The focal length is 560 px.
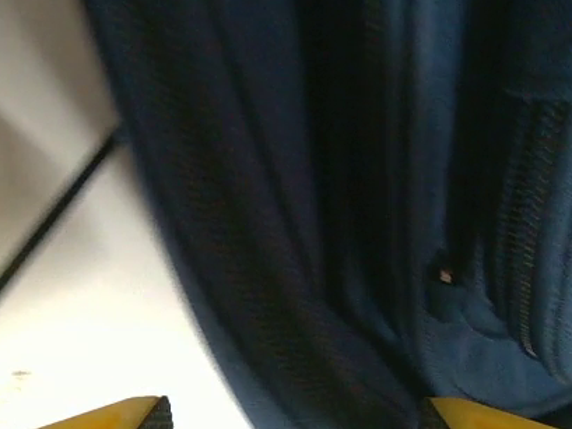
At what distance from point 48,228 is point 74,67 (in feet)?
0.108

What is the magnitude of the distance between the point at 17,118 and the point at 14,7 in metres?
0.020

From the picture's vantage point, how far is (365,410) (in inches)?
3.94

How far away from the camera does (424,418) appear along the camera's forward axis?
0.294 feet

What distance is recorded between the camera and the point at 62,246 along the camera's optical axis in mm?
116

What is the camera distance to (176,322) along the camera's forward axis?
5.52 inches

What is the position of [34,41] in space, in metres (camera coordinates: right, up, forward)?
(-0.048, 0.033, 0.105)

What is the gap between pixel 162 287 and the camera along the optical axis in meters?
0.135

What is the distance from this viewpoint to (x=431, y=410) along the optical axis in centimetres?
8.7

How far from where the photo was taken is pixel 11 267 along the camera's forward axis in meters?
0.110

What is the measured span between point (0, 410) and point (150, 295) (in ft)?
0.129

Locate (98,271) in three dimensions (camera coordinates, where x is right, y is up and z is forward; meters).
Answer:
(-0.042, -0.013, 0.123)

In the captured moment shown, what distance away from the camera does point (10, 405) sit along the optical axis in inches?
4.51

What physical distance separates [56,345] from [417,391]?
0.253 ft

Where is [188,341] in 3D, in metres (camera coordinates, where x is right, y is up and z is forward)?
(-0.026, -0.033, 0.144)

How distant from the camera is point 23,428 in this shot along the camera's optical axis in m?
0.117

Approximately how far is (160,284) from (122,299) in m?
0.010
